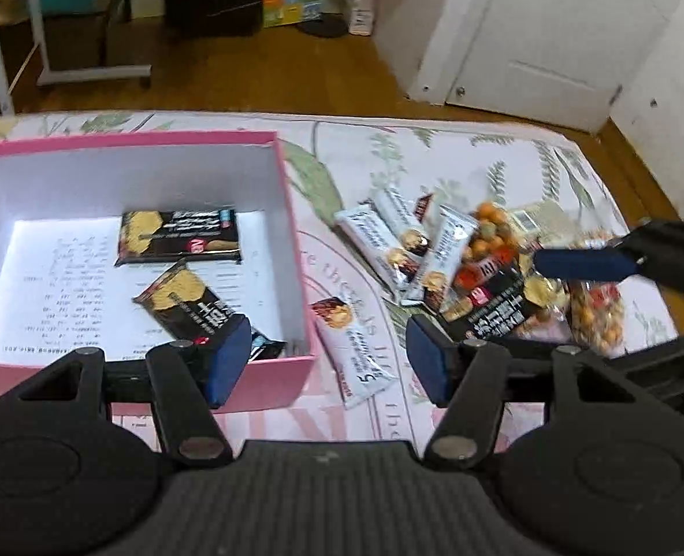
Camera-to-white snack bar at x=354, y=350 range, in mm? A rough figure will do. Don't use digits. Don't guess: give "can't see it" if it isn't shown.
Three hundred fifty-three millimetres.

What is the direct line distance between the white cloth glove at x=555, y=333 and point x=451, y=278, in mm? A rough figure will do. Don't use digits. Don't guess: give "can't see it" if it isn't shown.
can't see it

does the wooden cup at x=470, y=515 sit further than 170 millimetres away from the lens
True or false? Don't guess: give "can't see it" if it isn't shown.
can't see it

